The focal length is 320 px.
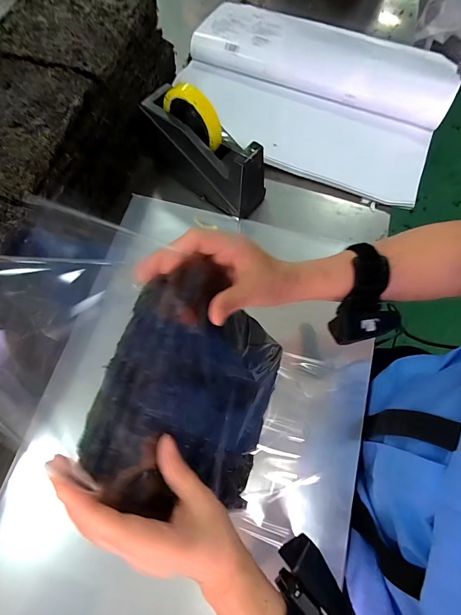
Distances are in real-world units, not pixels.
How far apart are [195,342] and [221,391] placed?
0.065 metres

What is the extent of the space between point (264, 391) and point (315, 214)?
0.319 metres

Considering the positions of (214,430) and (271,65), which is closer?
(214,430)

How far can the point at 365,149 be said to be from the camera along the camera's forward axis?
60.8cm

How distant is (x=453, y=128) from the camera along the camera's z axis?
1415mm

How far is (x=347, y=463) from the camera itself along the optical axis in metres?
0.447

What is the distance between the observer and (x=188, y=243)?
0.885 feet

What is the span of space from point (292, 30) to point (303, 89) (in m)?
0.115

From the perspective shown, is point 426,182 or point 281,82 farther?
point 426,182

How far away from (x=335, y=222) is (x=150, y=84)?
0.392 m

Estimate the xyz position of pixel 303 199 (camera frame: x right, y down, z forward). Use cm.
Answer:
(12.0, -17.3, 55.3)

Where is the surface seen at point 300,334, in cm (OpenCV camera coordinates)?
(12.6, 5.4, 57.3)

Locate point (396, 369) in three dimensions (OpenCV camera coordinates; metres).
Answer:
(0.236, 0.091, 0.448)

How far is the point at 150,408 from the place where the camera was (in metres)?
0.224

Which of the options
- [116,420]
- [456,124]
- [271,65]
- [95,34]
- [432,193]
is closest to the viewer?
[116,420]

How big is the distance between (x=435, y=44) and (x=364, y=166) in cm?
112.6

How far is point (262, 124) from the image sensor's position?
0.634 metres

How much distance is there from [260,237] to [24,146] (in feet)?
1.095

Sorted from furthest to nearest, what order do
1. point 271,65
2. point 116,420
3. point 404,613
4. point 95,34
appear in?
point 271,65 > point 95,34 > point 404,613 > point 116,420

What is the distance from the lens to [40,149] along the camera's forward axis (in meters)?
0.412

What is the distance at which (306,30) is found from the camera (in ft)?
2.134

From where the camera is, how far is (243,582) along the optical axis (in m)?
0.218

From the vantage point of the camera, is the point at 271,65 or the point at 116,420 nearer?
the point at 116,420
